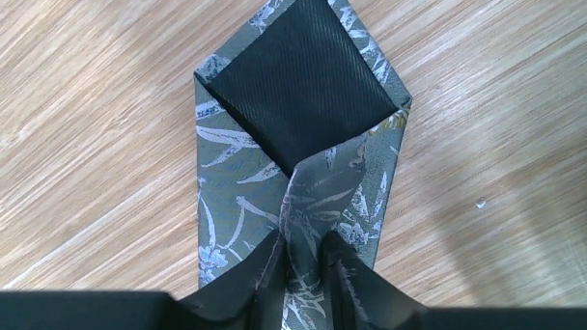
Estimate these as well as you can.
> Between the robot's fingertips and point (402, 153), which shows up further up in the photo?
point (402, 153)
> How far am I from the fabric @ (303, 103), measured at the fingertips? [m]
0.052
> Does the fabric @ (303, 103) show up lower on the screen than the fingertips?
no
